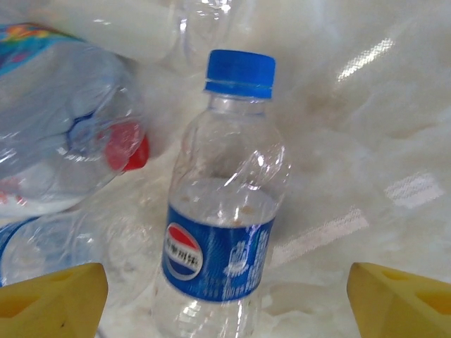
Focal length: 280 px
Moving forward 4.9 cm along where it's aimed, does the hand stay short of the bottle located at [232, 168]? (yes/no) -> No.
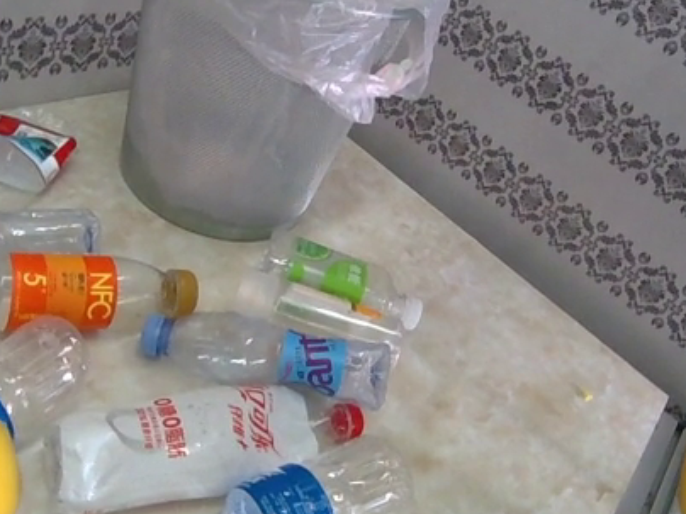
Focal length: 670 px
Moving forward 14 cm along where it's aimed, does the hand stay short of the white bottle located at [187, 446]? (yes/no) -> Yes.
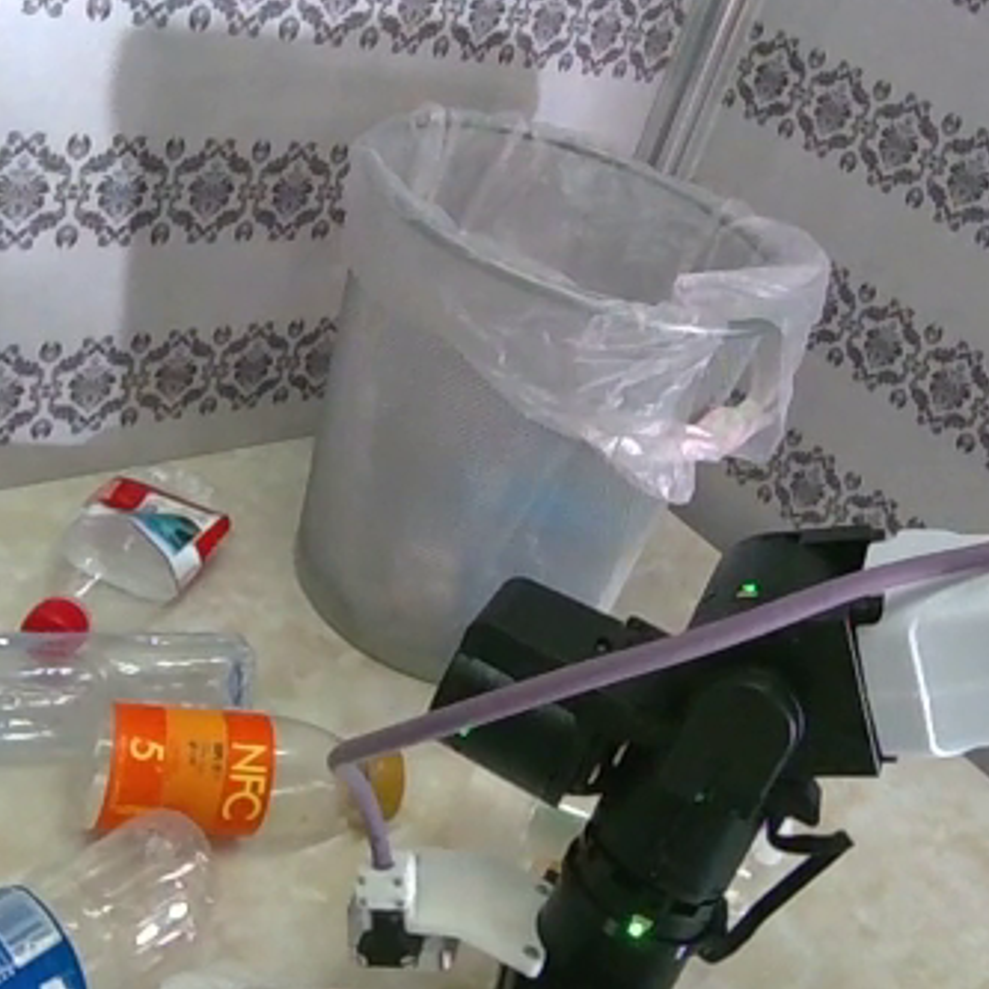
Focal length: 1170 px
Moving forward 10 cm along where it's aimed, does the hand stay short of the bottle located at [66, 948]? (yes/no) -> Yes.
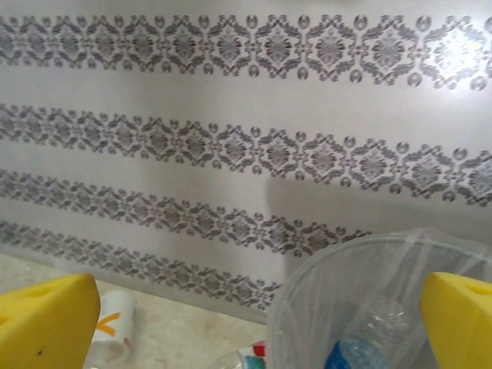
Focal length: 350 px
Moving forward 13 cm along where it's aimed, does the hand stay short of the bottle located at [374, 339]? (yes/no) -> Yes.
